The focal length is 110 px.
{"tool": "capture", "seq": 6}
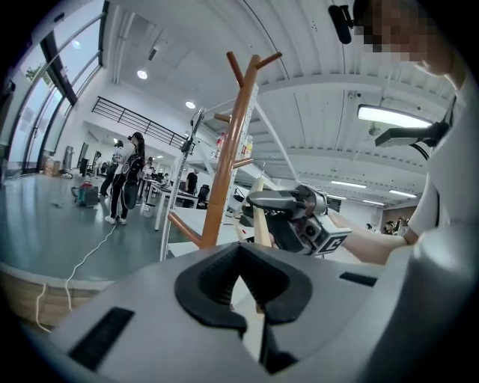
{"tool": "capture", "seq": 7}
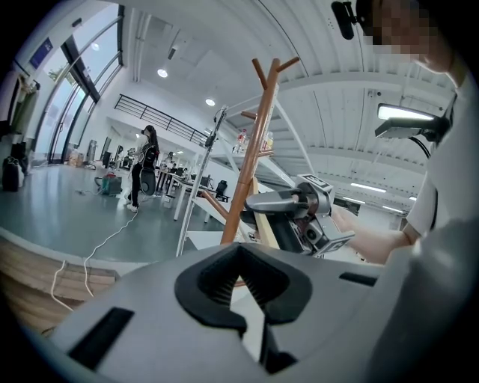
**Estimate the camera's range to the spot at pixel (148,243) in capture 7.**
1.04 meters

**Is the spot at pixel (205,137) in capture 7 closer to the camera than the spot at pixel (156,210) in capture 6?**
no

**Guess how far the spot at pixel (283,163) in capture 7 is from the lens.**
1.73 meters

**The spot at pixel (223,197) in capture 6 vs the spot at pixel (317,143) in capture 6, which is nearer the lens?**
the spot at pixel (223,197) in capture 6

